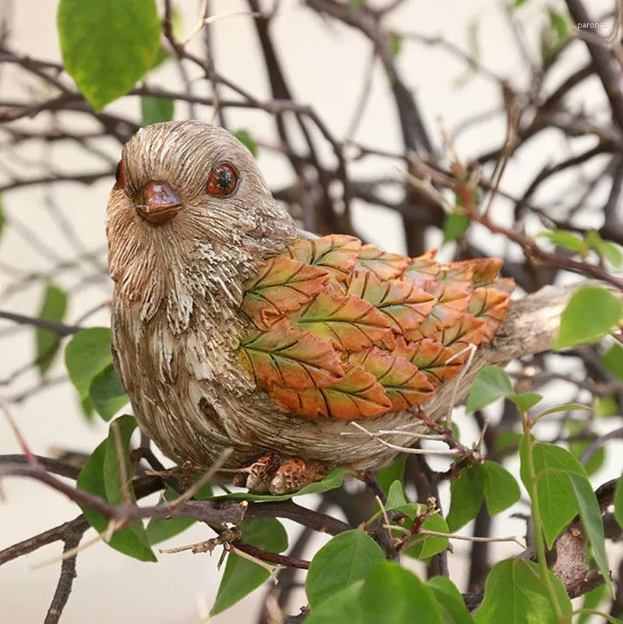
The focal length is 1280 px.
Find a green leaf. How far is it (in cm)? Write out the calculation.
Pixel: (564, 496)
Edges: (524, 438), (608, 582)
Apparent size = √((608 − 524)² + (582 − 438)²) = 167 px
True size ≈ 4.6 cm
Distance = focal length × true size ÷ apparent size = 1280 × 4.6 ÷ 167 = 35.3 cm
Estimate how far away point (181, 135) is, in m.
0.363
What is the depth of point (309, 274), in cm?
37.5
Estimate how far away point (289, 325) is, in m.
0.369
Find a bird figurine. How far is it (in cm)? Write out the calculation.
Pixel: (284, 320)
Edges: (110, 252), (465, 389)
Apparent size = √((465 − 110)² + (389 − 252)²) = 381 px
True size ≈ 11.1 cm
Distance = focal length × true size ÷ apparent size = 1280 × 11.1 ÷ 381 = 37.3 cm
